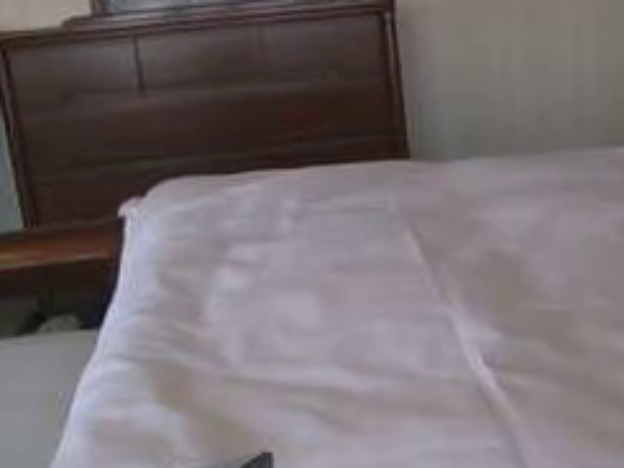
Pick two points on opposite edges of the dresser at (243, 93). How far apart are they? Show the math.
True size ≈ 112.2 cm
Endpoints: (9, 132), (398, 68)
Apparent size = √((398 − 9)² + (132 − 68)²) = 394 px
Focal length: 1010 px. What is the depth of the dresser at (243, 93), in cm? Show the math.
Distance = focal length × true size / apparent size = 1010 × 112.2 / 394 = 287.6 cm
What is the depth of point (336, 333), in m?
0.81
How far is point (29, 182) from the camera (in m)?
2.88
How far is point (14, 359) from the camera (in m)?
1.36
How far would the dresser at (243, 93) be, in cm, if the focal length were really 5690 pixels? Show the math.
Distance = focal length × true size / apparent size = 5690 × 112.2 / 394 = 1620.4 cm
